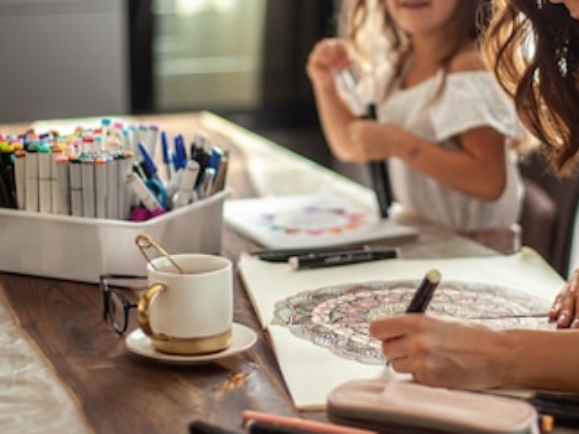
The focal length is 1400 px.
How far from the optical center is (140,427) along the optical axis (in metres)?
1.24

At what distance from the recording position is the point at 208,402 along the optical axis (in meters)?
1.29

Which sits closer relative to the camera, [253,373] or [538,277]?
[253,373]

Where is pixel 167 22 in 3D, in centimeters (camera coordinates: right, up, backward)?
(-36, 58, -416)

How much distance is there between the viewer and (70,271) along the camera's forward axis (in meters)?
1.71

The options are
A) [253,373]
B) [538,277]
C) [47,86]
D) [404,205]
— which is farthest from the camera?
[47,86]

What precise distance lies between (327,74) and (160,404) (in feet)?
4.28

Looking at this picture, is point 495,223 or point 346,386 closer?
point 346,386

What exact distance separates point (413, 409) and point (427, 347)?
113 mm

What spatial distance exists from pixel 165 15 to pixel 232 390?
2.94 m

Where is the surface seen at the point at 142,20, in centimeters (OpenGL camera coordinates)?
(-43, 57, -409)

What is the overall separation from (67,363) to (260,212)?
0.67m

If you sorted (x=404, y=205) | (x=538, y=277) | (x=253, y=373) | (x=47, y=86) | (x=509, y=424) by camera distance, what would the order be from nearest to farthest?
1. (x=509, y=424)
2. (x=253, y=373)
3. (x=538, y=277)
4. (x=404, y=205)
5. (x=47, y=86)

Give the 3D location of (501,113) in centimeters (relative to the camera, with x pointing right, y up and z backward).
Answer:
(36, 17, -236)

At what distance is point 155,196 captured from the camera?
5.70 feet

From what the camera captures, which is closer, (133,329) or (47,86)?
(133,329)

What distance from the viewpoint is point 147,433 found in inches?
48.2

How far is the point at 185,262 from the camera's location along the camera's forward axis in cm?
144

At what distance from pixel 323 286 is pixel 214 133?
3.48 feet

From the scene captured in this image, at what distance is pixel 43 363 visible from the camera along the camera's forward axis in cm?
143

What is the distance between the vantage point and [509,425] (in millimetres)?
1139

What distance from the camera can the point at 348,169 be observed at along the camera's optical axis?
4478 millimetres

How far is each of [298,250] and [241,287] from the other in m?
0.13
